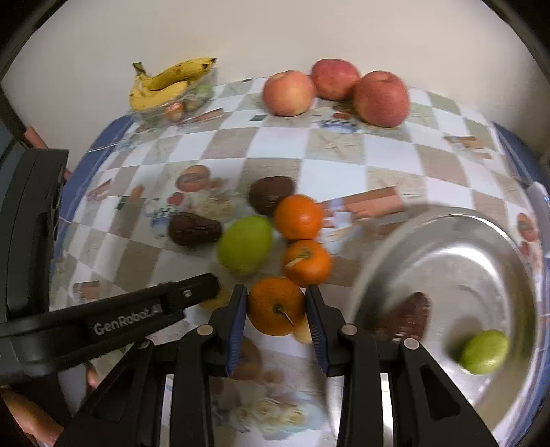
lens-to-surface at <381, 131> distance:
221 mm
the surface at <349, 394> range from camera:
47 mm
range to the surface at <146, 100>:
297 mm
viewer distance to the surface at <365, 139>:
216 mm
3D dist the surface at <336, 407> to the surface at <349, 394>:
78 mm
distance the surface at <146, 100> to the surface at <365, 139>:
401 mm
